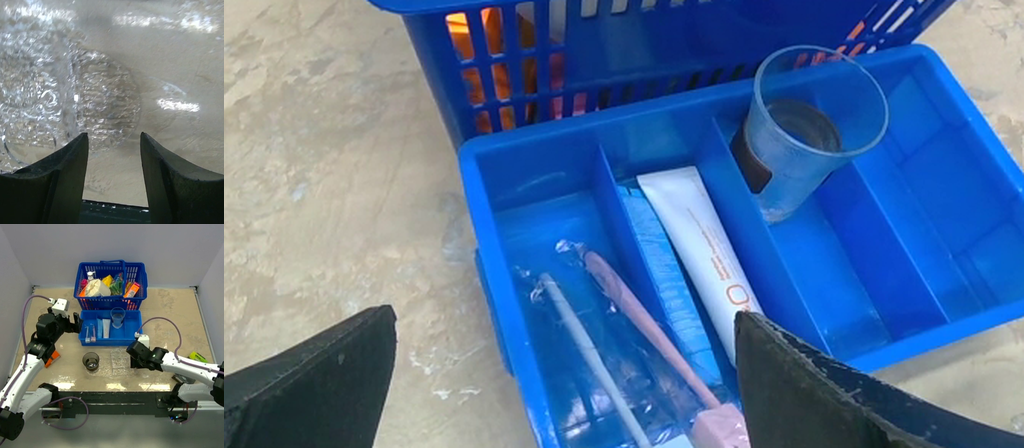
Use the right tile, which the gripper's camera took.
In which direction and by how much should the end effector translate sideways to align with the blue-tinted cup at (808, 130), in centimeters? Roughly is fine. right by 15 cm
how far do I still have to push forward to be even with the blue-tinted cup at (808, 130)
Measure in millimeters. 228 mm
